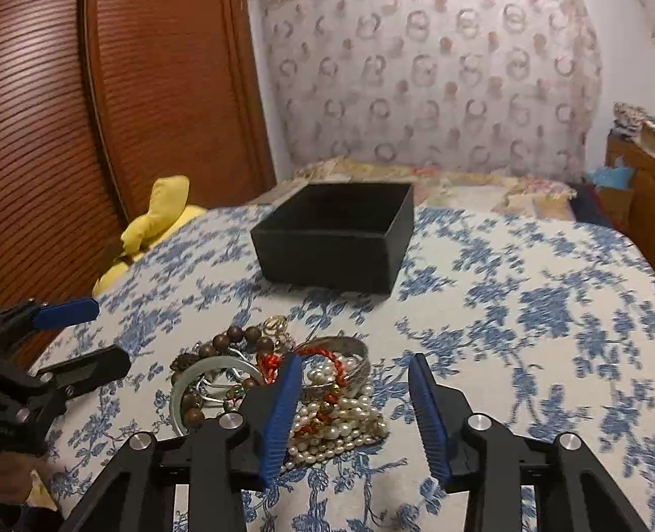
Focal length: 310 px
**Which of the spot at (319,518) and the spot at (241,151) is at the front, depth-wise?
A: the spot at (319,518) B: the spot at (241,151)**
A

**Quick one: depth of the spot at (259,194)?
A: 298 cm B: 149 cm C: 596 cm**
B

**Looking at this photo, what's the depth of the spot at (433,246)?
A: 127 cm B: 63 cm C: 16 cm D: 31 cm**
D

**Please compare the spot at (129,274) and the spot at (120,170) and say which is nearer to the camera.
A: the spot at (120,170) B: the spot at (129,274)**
B

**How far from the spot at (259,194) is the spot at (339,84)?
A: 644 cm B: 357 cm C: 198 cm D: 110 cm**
D

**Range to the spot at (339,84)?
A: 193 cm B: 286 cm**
A

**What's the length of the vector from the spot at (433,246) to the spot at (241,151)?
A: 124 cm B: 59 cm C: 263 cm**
A

